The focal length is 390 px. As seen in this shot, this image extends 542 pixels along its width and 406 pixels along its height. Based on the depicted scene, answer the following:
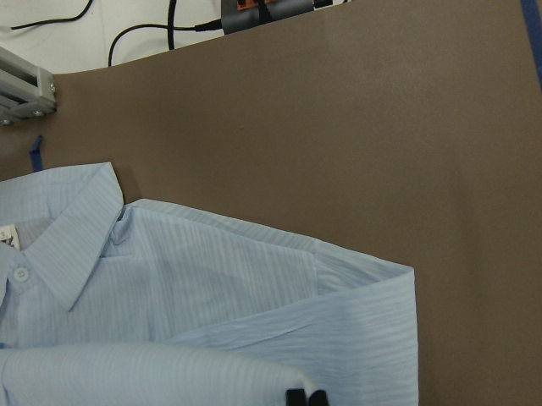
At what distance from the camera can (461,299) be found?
262mm

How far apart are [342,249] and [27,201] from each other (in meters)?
0.270

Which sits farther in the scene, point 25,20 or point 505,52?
point 25,20

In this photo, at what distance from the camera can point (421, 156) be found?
0.910ft

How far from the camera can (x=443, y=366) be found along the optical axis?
259 mm

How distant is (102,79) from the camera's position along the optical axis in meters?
0.336

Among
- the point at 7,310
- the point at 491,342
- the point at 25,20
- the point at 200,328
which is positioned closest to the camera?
the point at 491,342

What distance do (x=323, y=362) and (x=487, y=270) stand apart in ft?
0.416

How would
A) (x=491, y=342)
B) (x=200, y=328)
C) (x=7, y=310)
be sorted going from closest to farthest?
(x=491, y=342)
(x=200, y=328)
(x=7, y=310)

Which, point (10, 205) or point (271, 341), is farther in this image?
point (10, 205)

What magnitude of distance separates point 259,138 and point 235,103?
35 mm

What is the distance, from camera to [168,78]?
32.5 centimetres

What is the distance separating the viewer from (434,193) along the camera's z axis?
0.895ft

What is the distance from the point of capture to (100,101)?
0.335m

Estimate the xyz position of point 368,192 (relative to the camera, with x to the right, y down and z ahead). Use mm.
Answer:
(70, -7, 282)

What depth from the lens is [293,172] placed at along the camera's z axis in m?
0.296

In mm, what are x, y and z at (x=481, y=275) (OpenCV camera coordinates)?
(140, 49, 261)

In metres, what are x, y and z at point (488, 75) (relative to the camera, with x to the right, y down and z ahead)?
(0.151, -0.088, 0.274)

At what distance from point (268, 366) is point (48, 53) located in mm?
485

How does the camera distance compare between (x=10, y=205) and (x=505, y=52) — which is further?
(x=10, y=205)

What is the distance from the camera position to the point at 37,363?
0.221 metres

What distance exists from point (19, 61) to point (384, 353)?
1.125ft
